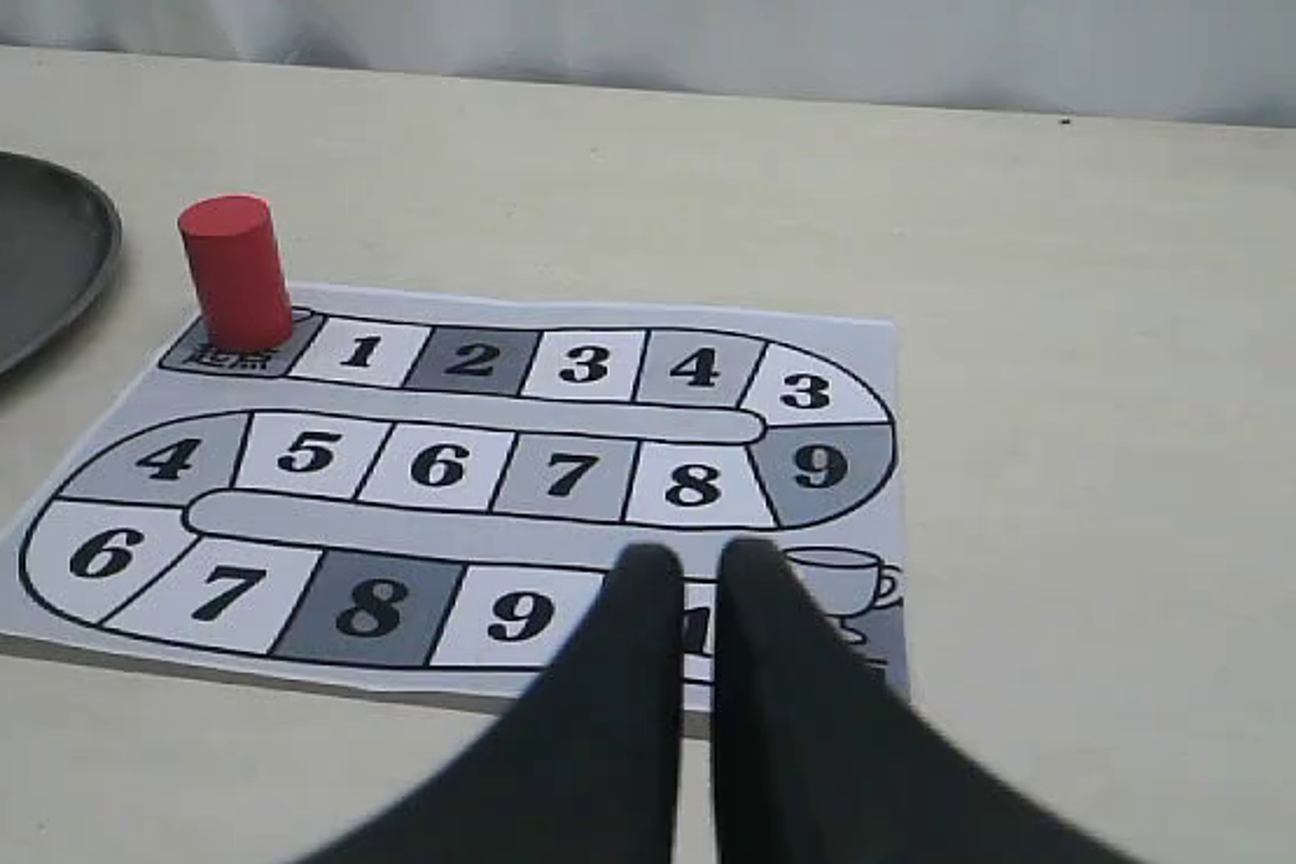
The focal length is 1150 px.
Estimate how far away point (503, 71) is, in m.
0.723
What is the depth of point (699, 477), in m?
0.412
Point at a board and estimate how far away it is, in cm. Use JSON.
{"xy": [381, 503], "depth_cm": 39.7}
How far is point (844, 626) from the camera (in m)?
0.355
